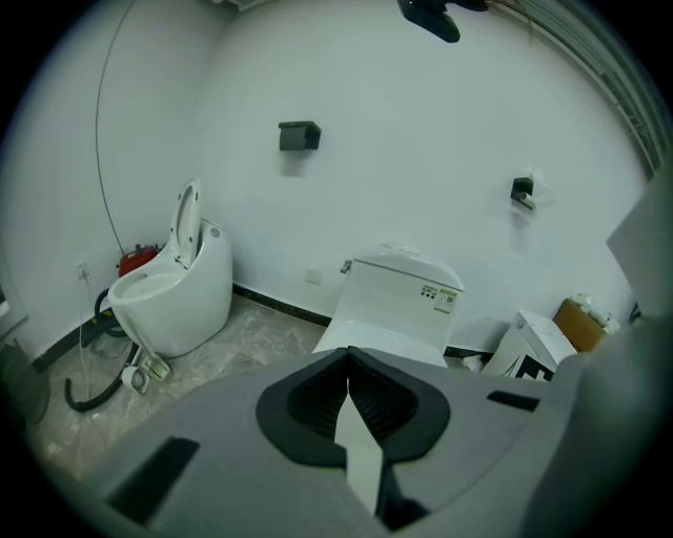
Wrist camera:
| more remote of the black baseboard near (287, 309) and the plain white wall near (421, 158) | The black baseboard. |
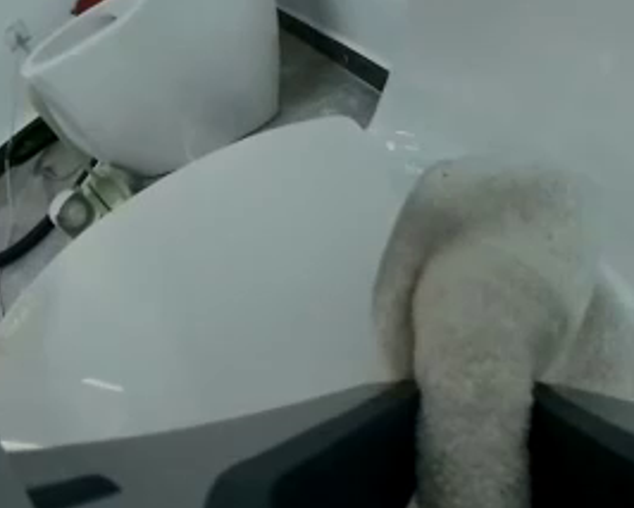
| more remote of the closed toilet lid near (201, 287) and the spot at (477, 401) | The closed toilet lid near (201, 287). |
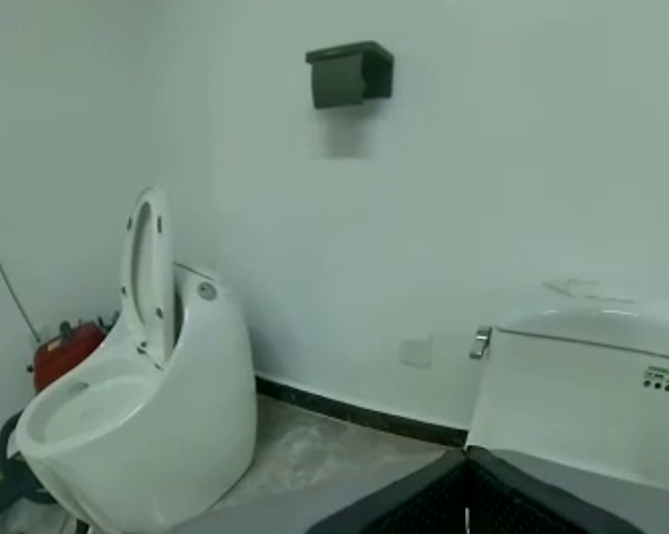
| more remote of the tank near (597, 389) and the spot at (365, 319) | The spot at (365, 319). |
